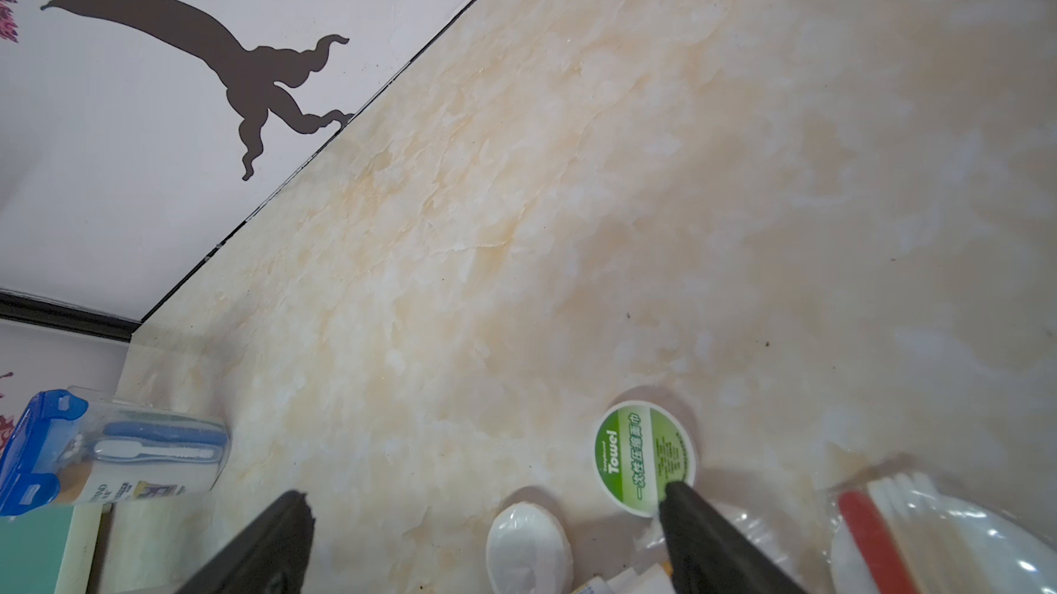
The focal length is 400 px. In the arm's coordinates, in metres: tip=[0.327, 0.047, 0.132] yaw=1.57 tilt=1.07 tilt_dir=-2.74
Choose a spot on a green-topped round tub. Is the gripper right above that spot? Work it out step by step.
Green-topped round tub: at (644, 458)
Going straight down, the gripper lands at: (643, 508)
Error right in the image ~ 0.004 m
Error up in the image ~ 0.020 m
Image right, in the arm's axes = (cos(yaw), sin(yaw)) = (cos(1.57), sin(1.57)) = (0.001, 1.000)
Image up, in the arm's axes = (-sin(yaw), cos(yaw)) = (-1.000, 0.001)
Move = error right * image right + error up * image up = 0.004 * (0.001, 1.000) + 0.020 * (-1.000, 0.001) = (-0.020, 0.004) m
Goal = tip + move = (0.327, 0.047) + (-0.020, 0.004) = (0.307, 0.051) m
Length of the move = sqrt((-0.020)**2 + 0.004**2) = 0.02040 m
Lined up (within 0.02 m)? 0.02040 >= 0.02, so no
